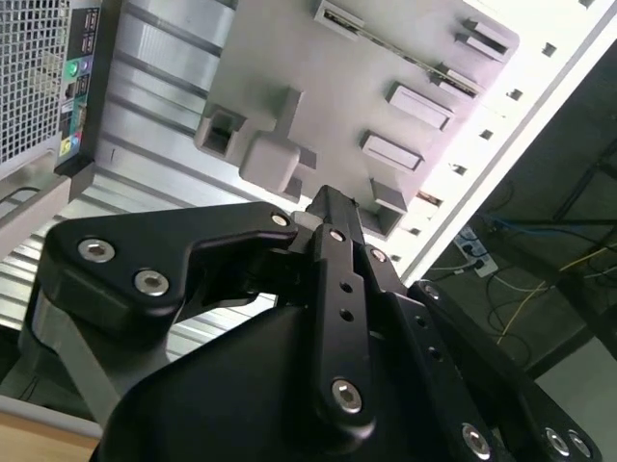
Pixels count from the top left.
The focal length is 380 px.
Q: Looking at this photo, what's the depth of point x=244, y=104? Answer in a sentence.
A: Point x=244, y=104 sits about 34.1cm away.
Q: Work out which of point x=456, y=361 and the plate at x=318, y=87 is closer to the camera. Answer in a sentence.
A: It looks like point x=456, y=361 is nearer.
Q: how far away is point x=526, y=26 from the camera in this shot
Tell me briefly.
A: Approximately 30.4cm.
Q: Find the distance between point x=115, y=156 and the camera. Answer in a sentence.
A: It's 37.7cm away.
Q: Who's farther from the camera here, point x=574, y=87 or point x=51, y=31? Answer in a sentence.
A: It would be point x=574, y=87.
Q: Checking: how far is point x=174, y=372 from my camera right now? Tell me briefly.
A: Roughly 6.3cm.
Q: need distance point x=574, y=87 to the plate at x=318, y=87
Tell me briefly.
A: Roughly 22.1cm.
